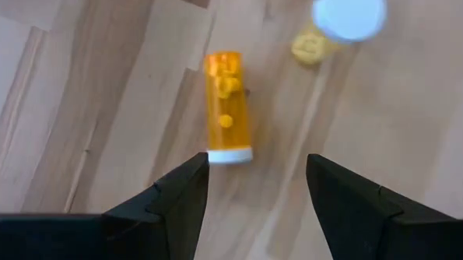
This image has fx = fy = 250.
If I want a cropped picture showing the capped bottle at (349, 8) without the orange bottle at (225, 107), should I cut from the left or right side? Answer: left
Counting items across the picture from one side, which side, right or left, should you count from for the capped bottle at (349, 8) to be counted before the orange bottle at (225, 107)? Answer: right
